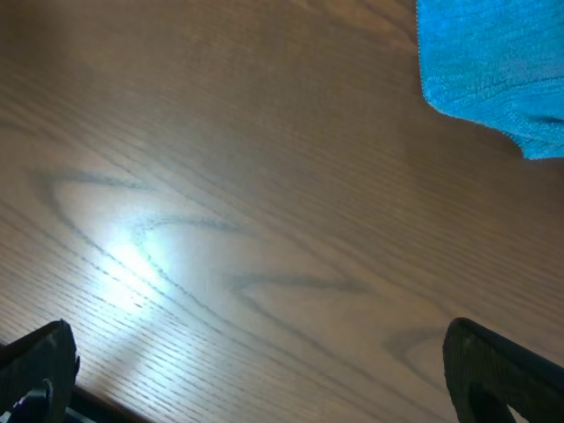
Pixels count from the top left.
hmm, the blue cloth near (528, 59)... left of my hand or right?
right
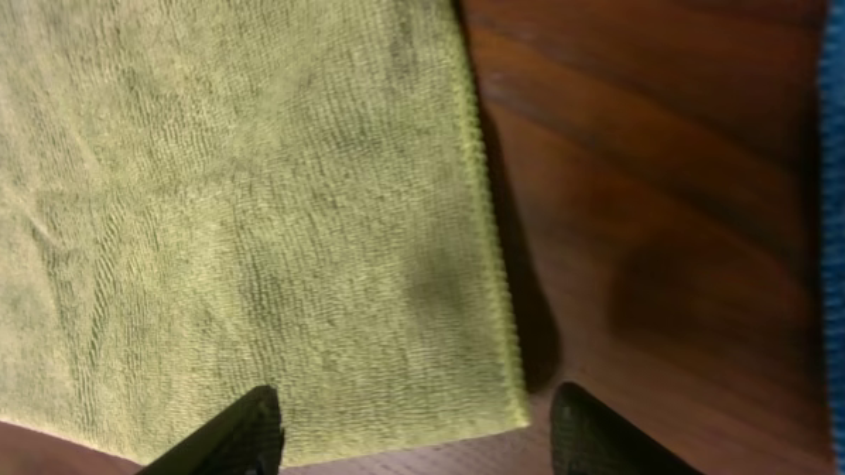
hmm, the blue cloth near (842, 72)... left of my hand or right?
right
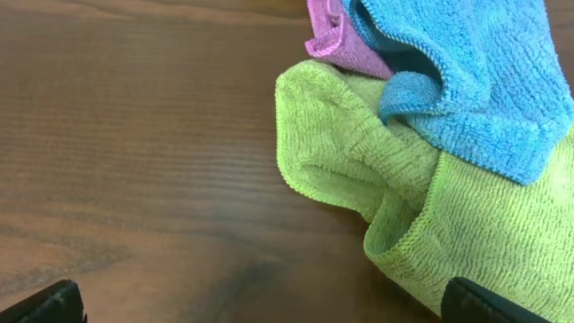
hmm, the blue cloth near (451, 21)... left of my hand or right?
right
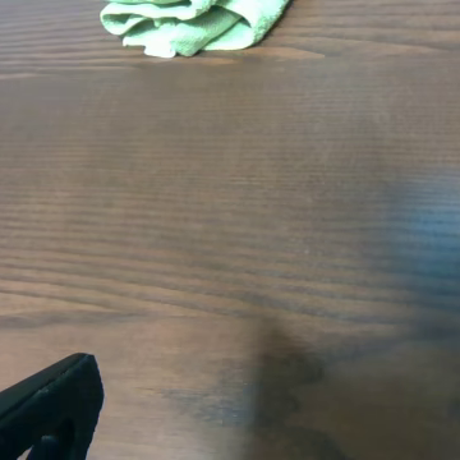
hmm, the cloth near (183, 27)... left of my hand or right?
left
